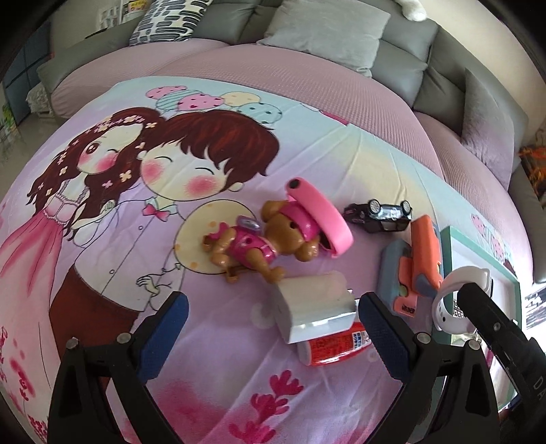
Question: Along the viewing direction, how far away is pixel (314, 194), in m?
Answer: Approx. 0.134 m

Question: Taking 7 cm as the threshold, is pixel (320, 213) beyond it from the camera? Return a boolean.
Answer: True

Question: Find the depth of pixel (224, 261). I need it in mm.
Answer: Approx. 130 mm

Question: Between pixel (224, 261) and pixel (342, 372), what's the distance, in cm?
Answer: Approx. 11.7 cm

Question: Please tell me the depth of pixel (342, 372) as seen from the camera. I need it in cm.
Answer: Approx. 12.5 cm

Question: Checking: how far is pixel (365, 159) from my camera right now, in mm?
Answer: Approx. 236 mm

